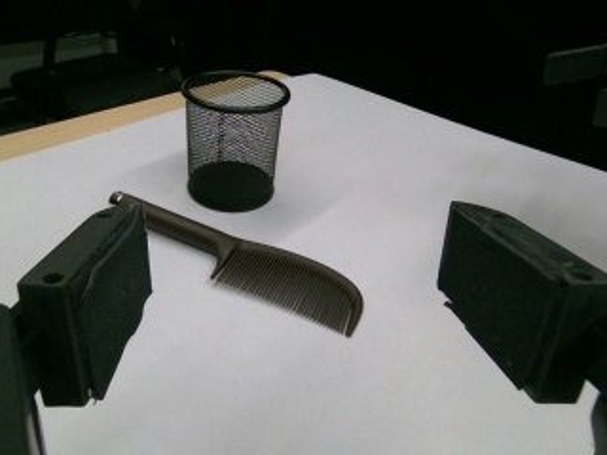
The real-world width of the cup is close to 7 cm.
